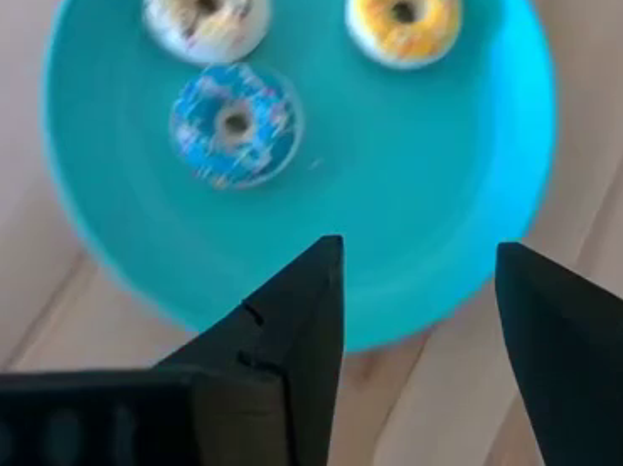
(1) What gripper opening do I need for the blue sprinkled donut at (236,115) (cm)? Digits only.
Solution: 4.7
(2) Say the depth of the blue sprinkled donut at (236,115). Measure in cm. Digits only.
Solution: 21.3
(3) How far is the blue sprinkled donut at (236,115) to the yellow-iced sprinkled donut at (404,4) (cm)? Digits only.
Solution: 8.6
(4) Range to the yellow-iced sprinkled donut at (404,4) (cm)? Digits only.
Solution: 23.4
